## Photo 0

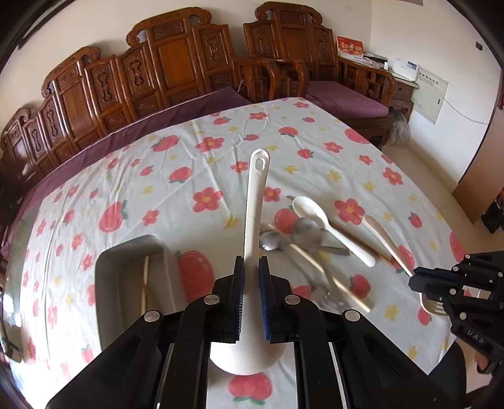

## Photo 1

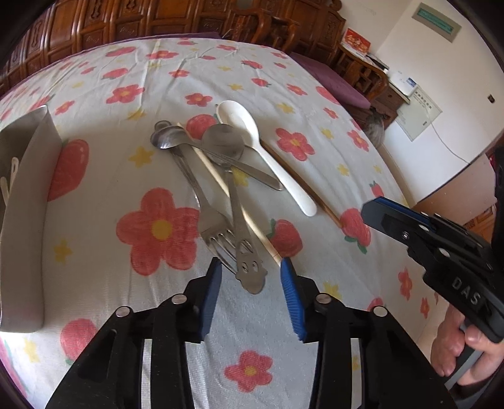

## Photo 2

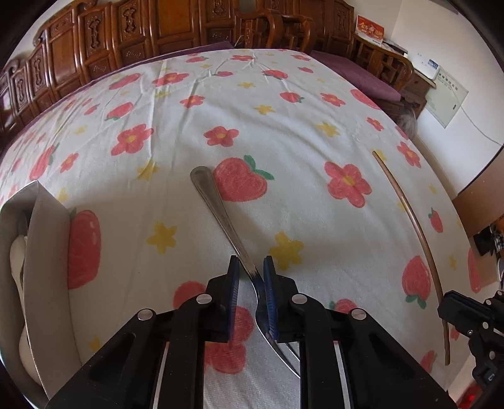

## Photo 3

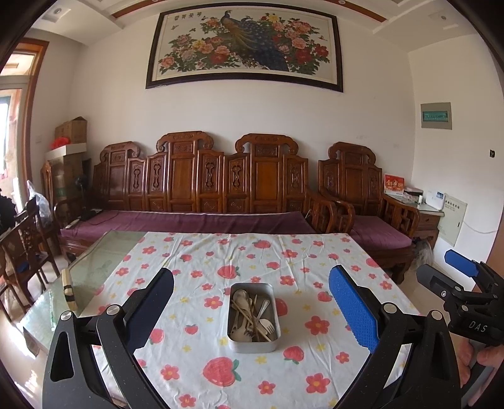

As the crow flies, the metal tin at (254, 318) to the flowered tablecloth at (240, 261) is 300 mm.
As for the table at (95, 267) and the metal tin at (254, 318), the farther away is the table.
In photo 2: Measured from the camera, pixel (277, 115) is 214 mm away.
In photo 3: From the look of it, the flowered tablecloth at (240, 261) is 735 mm from the camera.
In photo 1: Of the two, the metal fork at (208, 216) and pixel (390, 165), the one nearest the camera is the metal fork at (208, 216).
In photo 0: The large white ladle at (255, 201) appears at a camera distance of 139 mm.
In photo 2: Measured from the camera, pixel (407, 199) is 172 mm away.
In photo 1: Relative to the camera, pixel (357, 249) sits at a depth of 182 mm.
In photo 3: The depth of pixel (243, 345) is 349 mm.
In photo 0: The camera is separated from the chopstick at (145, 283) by 237 mm.
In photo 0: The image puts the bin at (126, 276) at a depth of 243 mm.
